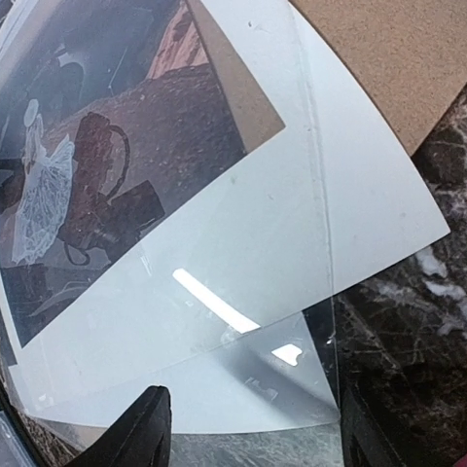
Tell me the end-effector-frame translation to the brown cardboard board seen at [412, 53]. Measure in centimetres.
=> right: 4.5, up: 10.0 and forward: 3.3
